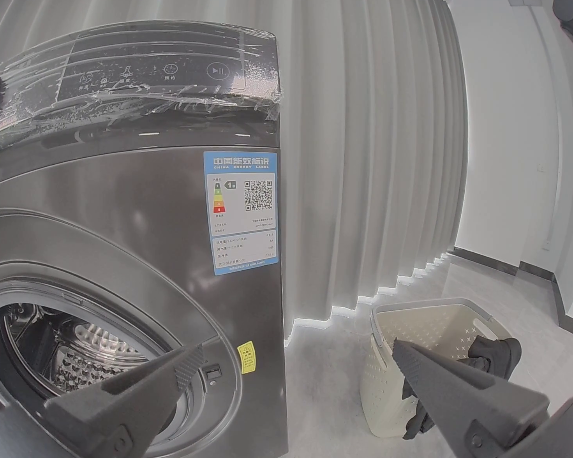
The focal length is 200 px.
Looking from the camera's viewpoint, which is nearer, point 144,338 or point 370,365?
point 144,338

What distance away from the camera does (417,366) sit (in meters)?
0.065

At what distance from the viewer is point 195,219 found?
0.162 meters

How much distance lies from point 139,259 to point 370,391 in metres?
0.640

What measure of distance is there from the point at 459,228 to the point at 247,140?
7.978 feet

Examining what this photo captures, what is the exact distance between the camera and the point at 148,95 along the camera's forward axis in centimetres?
11.5

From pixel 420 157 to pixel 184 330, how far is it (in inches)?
56.65

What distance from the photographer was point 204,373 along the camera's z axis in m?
0.204

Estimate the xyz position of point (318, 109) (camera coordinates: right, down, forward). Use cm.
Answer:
(11.8, -45.4, 69.9)

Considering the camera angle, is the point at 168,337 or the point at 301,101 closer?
the point at 168,337

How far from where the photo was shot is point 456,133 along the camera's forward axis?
4.299 ft

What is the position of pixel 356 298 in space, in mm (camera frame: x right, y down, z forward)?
(365, 362, 985)

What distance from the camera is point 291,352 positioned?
76.7 centimetres

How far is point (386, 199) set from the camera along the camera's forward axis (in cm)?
96.4

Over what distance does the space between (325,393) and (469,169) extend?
7.534 ft

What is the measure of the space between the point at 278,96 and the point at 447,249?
2.377m

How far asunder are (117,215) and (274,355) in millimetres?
238

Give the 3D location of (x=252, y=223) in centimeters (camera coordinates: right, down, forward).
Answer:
(-3.2, -0.5, 18.6)

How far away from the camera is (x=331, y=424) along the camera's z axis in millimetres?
443

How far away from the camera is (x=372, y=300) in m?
1.093

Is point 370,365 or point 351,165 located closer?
point 370,365

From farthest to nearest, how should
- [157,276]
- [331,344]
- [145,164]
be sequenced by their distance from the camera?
[331,344] > [157,276] > [145,164]

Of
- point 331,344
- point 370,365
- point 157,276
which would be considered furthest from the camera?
point 331,344
